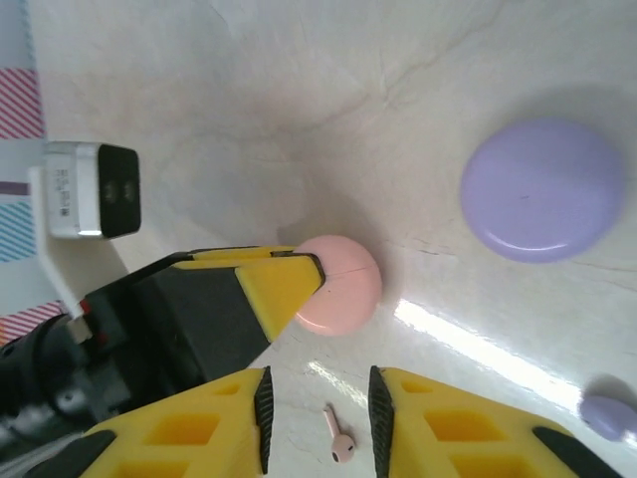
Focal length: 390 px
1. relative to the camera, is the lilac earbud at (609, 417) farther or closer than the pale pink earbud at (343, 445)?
closer
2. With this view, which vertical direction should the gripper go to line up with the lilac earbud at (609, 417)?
down
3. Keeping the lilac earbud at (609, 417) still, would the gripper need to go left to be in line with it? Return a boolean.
False
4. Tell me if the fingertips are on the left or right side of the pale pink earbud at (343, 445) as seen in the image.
left
